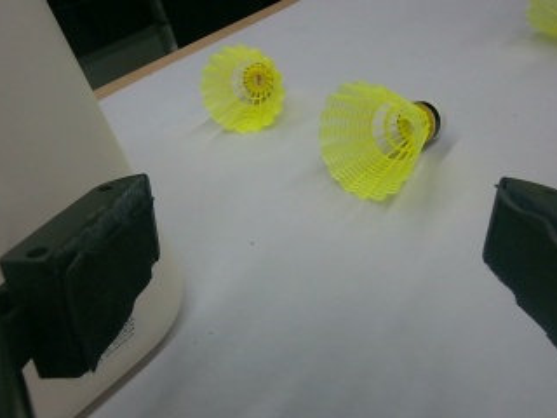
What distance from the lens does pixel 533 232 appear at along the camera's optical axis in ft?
0.248

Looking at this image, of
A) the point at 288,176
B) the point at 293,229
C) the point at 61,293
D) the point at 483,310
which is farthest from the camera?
the point at 288,176

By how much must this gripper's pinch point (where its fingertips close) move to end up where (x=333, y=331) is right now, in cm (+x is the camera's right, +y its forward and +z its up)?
(0.7, 4.1, -4.4)

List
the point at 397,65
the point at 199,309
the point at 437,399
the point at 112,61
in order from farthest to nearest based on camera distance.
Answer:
1. the point at 112,61
2. the point at 397,65
3. the point at 199,309
4. the point at 437,399

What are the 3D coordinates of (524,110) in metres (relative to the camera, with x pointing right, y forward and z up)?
(0.167, 0.247, 0.067)

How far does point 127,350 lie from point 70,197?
6.1 cm

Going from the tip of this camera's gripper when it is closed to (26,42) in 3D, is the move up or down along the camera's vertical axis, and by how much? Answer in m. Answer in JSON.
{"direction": "up", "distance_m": 0.054}

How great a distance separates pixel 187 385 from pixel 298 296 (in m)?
0.058

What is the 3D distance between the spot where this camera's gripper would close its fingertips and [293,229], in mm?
91

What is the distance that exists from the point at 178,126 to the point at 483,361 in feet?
0.905

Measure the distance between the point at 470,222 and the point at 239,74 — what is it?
0.667 feet

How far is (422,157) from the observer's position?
229 mm

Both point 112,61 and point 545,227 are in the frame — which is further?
point 112,61

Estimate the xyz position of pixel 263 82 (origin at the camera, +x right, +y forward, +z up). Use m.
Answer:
(-0.011, 0.295, 0.099)

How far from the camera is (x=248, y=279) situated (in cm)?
18.2

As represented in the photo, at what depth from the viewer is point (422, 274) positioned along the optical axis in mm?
166

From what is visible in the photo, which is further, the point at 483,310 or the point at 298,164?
the point at 298,164

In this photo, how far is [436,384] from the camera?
0.427ft

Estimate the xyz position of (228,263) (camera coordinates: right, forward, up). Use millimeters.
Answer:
(-25, 193, -28)

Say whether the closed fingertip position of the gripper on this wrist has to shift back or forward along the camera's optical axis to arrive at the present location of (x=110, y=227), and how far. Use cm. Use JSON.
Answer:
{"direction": "back", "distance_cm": 3.2}

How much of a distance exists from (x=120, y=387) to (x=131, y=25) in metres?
1.813

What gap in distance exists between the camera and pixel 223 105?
0.299 meters

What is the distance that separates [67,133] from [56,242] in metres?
0.071

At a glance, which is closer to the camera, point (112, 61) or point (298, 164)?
point (298, 164)

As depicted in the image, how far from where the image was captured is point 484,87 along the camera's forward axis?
0.281 metres

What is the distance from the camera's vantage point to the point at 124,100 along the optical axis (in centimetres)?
38.9

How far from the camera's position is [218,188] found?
0.796 ft
